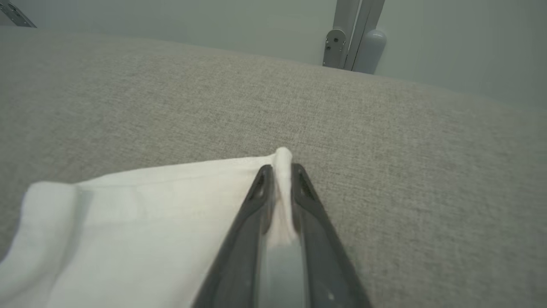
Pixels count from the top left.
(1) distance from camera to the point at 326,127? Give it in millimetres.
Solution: 125 millimetres
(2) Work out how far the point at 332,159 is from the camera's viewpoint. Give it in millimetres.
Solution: 112 millimetres
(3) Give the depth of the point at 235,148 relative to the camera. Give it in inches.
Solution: 4.5 inches
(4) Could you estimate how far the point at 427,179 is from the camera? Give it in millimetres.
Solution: 105 millimetres
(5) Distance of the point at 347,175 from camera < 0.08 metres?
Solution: no
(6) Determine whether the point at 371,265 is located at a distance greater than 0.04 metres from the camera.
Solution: yes
